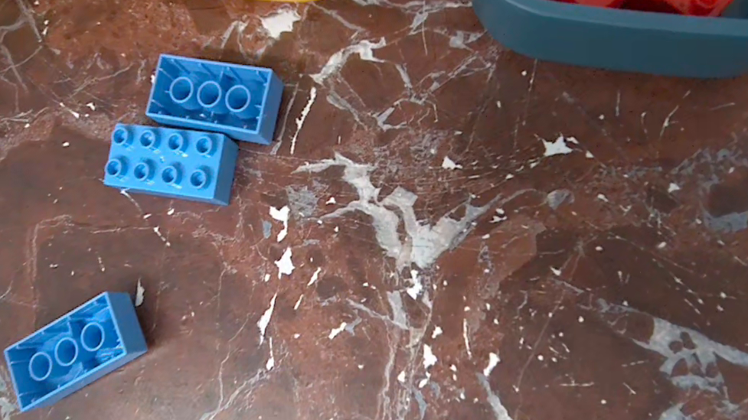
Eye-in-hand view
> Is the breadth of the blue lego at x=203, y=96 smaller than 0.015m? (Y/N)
N
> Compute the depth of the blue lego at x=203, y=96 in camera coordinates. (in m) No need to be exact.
0.27m
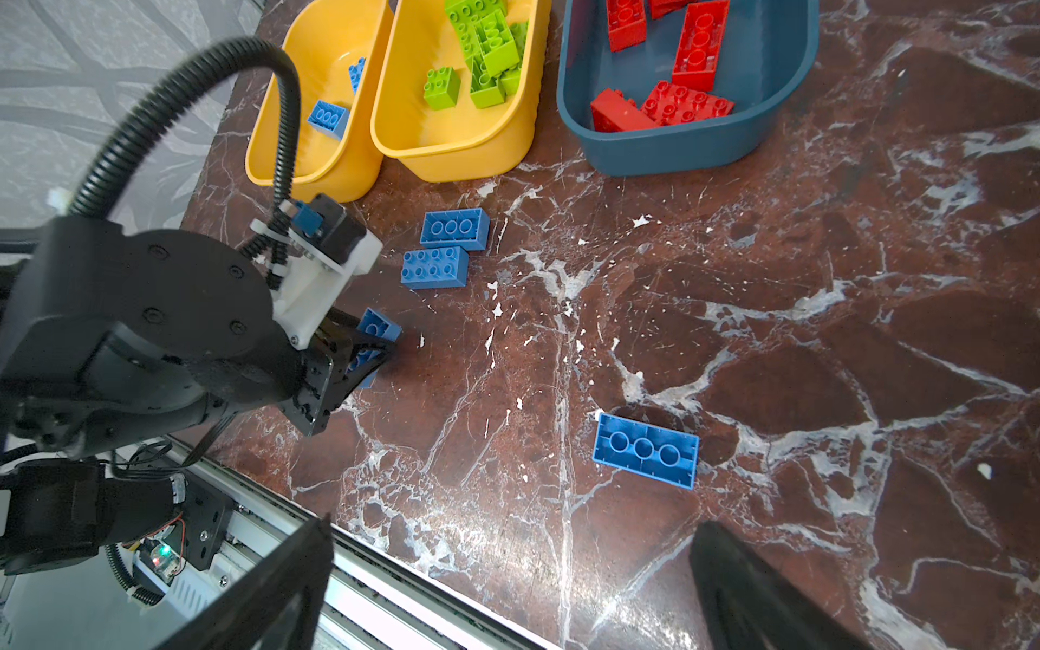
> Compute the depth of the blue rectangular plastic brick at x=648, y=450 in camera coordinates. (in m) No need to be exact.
0.25m
